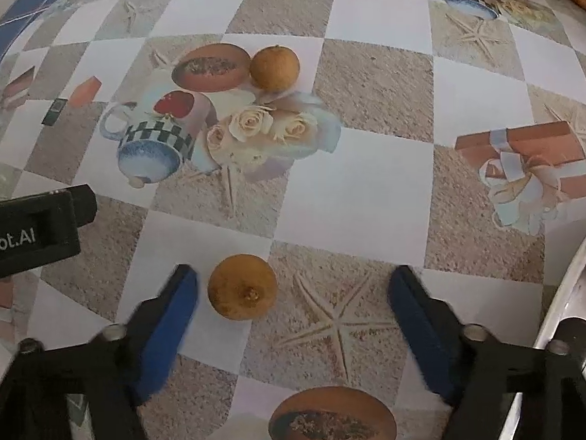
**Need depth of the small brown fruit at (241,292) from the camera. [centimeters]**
From the lens, the small brown fruit at (241,292) is about 10.8 cm away.

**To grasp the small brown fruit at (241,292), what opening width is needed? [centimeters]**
The true width of the small brown fruit at (241,292) is 2.6 cm.

